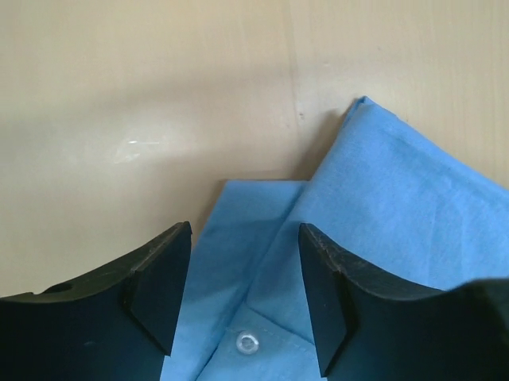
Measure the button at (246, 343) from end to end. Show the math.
Real size: about 1.0 cm
Edge pixels: (239, 351), (254, 336)
Apparent size = sqrt((254 - 239)^2 + (351 - 336)^2) = 21 px
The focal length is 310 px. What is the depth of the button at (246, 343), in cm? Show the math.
Depth = focal length * real size / apparent size = 310 * 1.0 / 21 = 14.8 cm
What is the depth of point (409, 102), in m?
0.163
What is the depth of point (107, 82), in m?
0.144
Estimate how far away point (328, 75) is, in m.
0.155
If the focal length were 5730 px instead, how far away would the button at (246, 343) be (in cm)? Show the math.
Depth = focal length * real size / apparent size = 5730 * 1.0 / 21 = 272.9 cm
